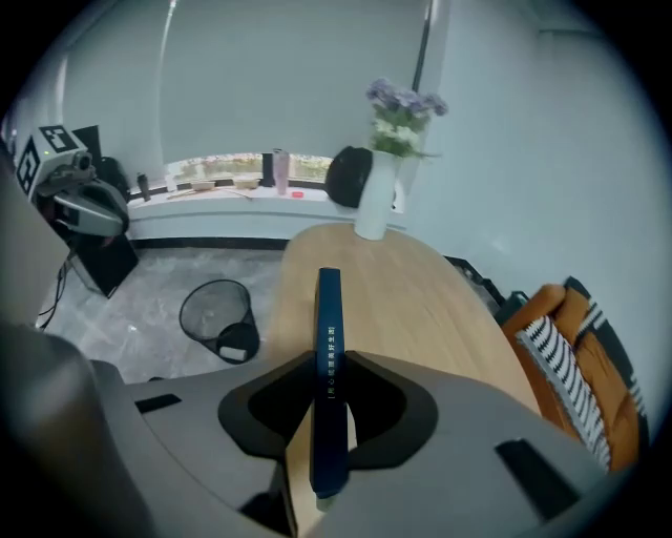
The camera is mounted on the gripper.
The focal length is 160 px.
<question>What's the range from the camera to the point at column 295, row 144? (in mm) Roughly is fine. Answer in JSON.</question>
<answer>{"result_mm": 843}</answer>
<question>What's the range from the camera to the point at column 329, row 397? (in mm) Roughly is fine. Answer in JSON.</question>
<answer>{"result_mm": 91}</answer>
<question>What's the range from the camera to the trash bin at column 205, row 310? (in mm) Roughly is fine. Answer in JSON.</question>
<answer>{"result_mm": 671}</answer>
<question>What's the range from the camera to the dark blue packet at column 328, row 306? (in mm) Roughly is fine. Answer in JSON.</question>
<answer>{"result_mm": 122}</answer>
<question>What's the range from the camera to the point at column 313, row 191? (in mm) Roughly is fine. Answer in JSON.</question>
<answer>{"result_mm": 1042}</answer>
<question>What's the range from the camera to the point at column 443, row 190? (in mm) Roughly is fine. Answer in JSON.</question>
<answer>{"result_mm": 886}</answer>
